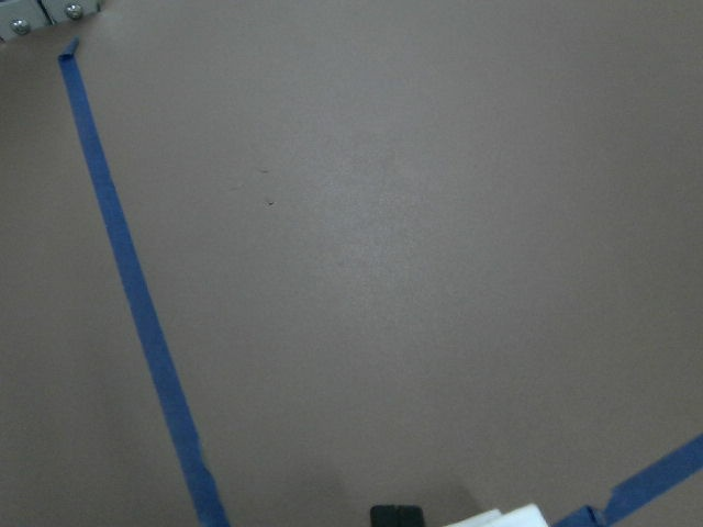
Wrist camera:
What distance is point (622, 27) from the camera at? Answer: 321mm
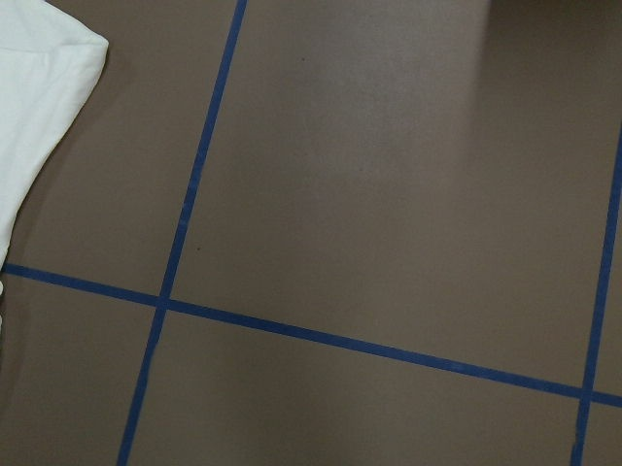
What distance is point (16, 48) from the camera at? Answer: 456mm
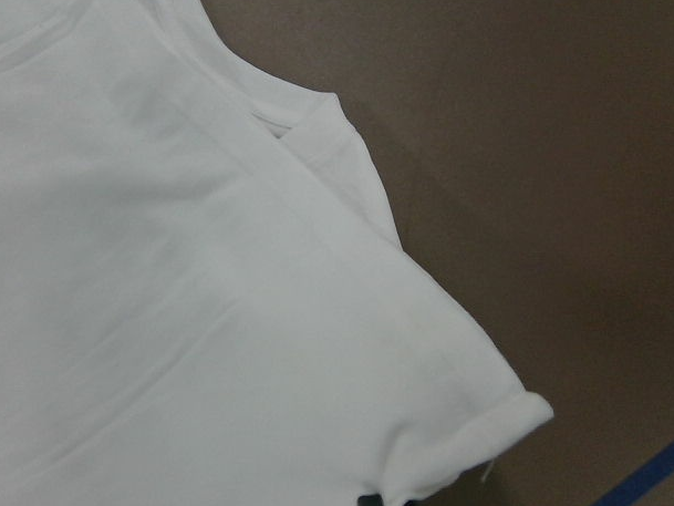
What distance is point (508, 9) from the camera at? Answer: 291mm
